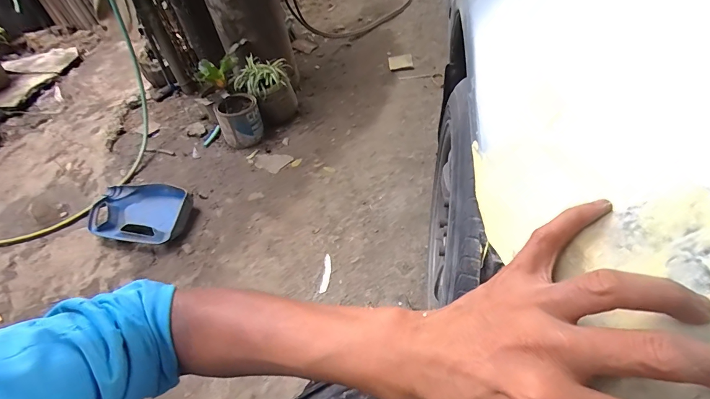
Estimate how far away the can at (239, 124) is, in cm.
137.1
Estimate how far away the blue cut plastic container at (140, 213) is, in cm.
116.1
